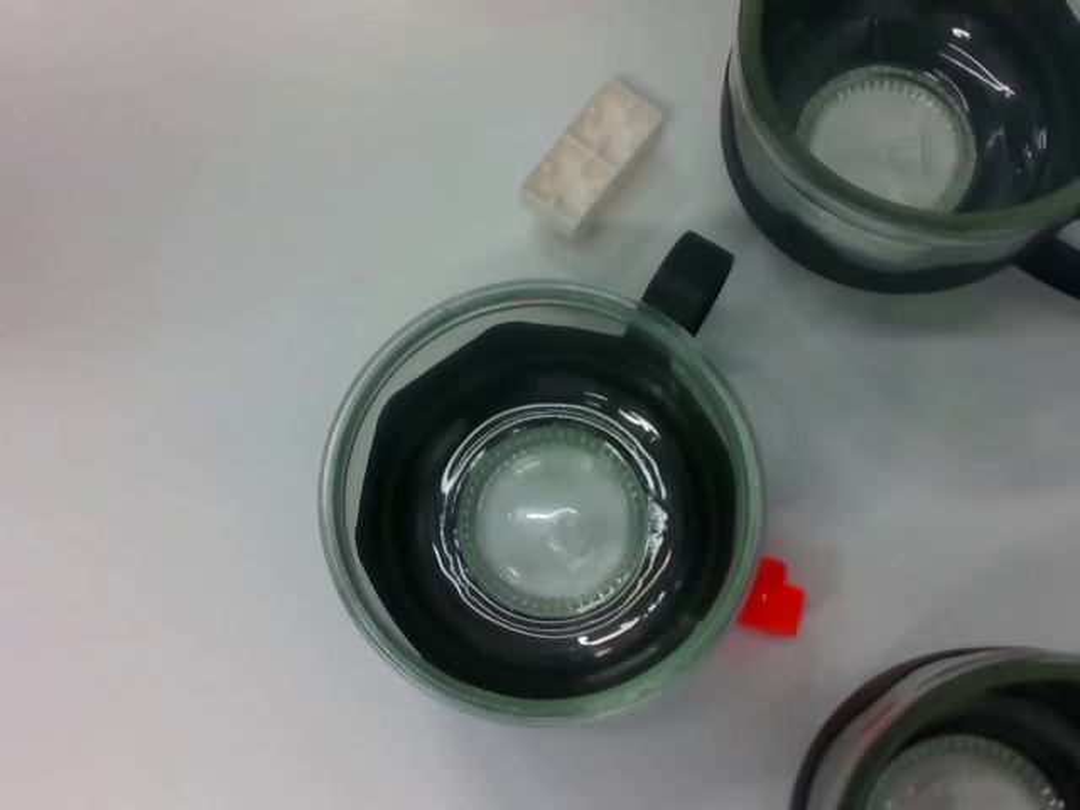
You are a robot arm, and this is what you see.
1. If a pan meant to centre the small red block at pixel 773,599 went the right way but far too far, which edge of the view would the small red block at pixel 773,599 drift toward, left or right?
left
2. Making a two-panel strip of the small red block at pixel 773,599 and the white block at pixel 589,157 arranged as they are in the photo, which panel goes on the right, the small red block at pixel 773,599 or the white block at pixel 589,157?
the small red block
